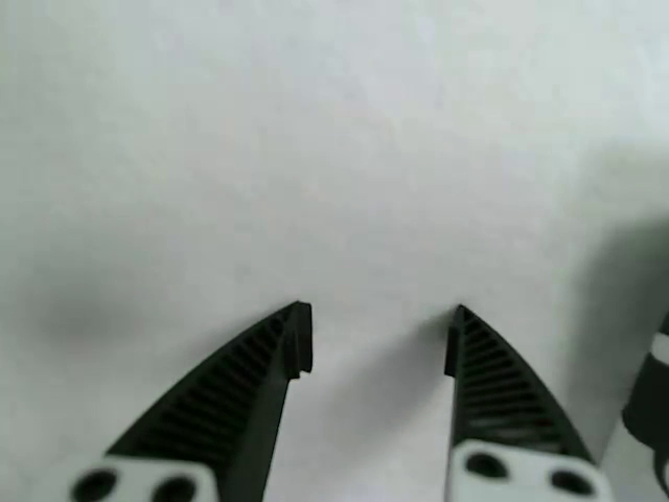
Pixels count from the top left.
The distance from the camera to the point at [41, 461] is 0.173 m.
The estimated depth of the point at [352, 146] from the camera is 0.124 m.
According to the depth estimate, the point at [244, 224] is 0.133 m from the camera.
